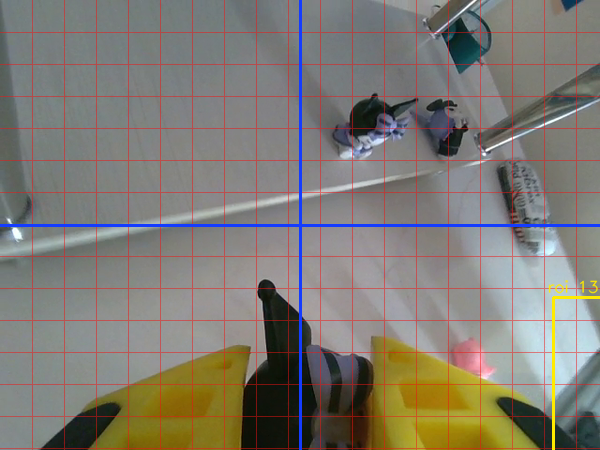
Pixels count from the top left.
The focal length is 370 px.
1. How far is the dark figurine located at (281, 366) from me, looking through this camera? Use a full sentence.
Relative to the camera, the dark figurine located at (281, 366) sits at a depth of 0.079 m.
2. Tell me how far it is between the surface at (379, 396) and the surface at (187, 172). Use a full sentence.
In the real scene, the surface at (379, 396) and the surface at (187, 172) are separated by 0.179 m, point to point.
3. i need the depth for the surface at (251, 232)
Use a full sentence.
The camera is separated from the surface at (251, 232) by 0.302 m.
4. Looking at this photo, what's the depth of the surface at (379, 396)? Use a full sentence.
The camera depth at the surface at (379, 396) is 0.066 m.
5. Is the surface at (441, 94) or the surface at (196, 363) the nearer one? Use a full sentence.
Looking at the surface at (441, 94) and the surface at (196, 363), what sits nearer the lens is the surface at (196, 363).
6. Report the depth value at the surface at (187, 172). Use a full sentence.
By my estimate, the surface at (187, 172) is 0.214 m from the camera.
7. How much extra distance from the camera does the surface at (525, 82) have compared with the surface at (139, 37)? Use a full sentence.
The difference in camera distance, the surface at (525, 82) minus the surface at (139, 37), is 0.502 m.
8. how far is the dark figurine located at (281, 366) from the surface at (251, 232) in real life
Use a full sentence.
A string stretched from the surface at (251, 232) to the dark figurine located at (281, 366) would measure 0.227 m.
